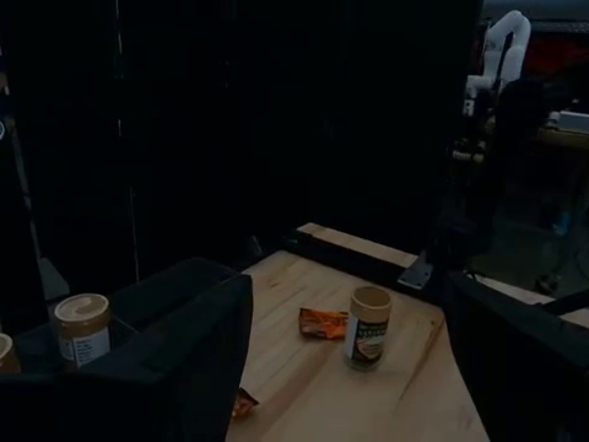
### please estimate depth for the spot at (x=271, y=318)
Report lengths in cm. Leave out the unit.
67.8

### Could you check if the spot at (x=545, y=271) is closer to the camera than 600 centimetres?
Yes

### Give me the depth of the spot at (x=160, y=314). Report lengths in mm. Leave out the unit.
637

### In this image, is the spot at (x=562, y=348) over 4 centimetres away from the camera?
Yes

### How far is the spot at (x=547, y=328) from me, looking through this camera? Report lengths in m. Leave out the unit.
0.071

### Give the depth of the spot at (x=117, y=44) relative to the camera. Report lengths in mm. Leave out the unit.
1491

